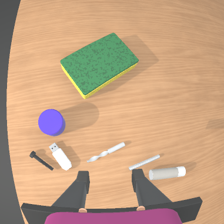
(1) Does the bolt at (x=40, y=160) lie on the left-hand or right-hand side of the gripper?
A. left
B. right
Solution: A
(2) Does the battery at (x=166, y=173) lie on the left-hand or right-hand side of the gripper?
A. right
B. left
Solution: A
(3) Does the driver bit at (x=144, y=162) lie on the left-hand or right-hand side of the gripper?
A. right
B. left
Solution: A
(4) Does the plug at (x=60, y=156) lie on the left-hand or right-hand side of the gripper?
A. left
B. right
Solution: A
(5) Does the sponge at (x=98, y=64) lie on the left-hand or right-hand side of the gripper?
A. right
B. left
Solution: B
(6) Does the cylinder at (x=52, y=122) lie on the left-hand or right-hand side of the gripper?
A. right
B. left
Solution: B
